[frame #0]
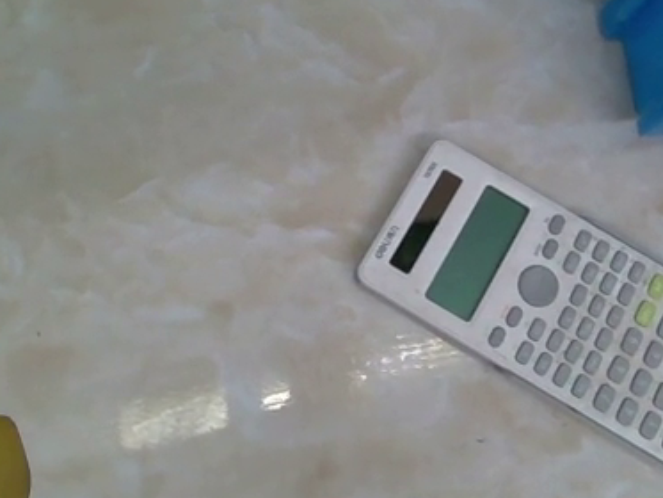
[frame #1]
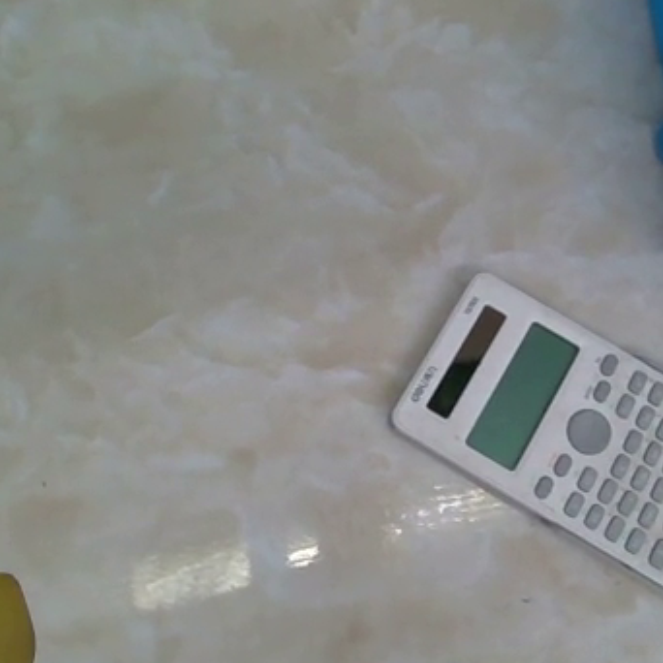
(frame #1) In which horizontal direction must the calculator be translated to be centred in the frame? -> Left.
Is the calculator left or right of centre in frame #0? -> Right.
